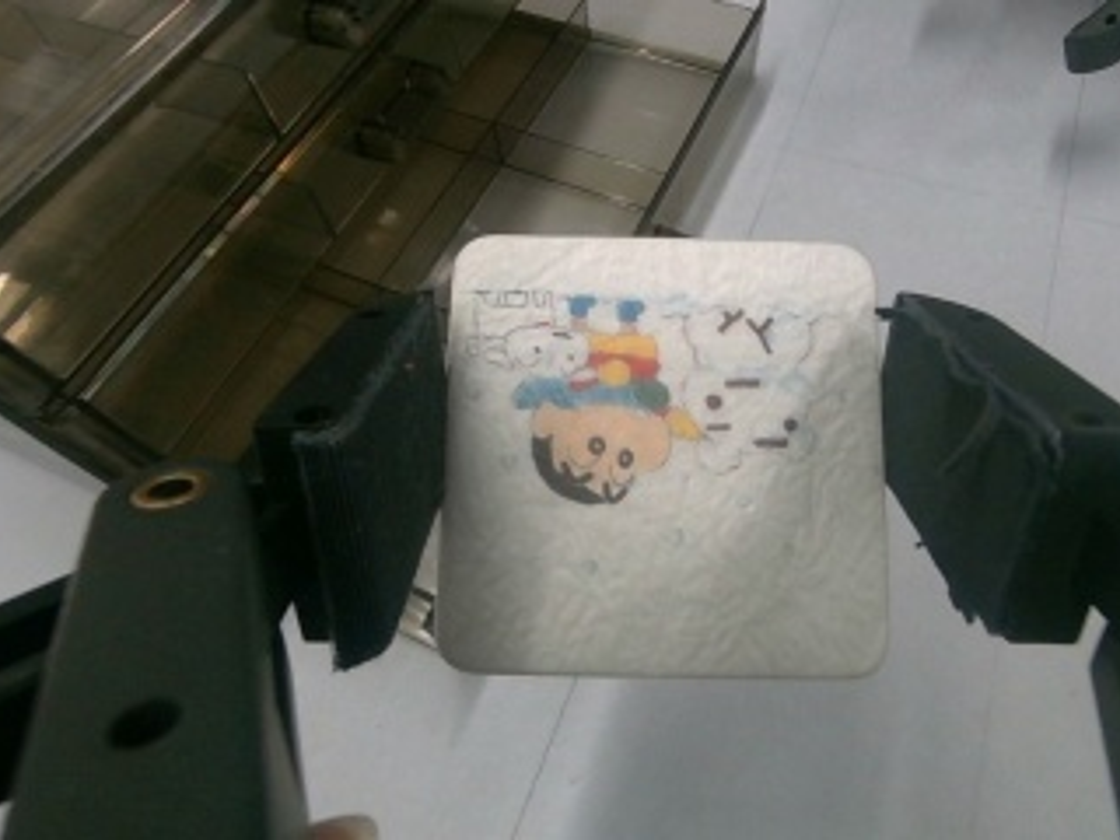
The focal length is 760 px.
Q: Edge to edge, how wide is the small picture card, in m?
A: 0.050
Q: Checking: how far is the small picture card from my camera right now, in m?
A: 0.084
